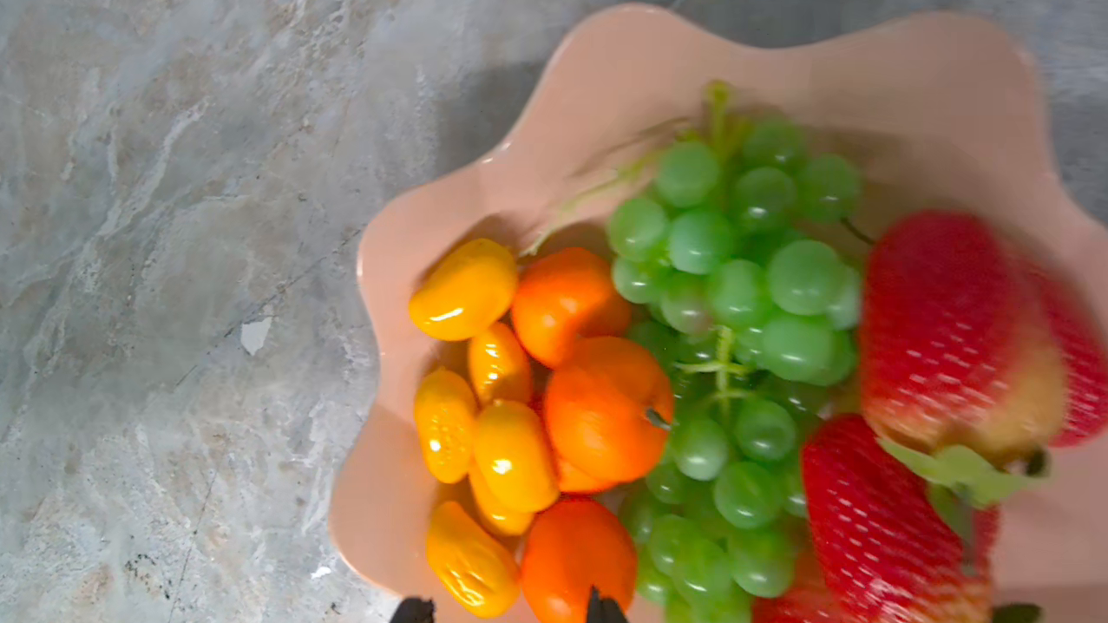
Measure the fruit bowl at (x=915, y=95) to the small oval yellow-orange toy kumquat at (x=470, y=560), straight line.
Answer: ~19.3 centimeters.
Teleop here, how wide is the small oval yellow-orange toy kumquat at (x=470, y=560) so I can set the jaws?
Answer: ~2.3 centimeters.
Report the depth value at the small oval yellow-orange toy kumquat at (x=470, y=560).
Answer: ~20.4 centimeters.
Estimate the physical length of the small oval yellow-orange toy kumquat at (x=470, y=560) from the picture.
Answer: ~3.8 centimeters.
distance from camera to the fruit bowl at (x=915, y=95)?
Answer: ~16.7 centimeters.
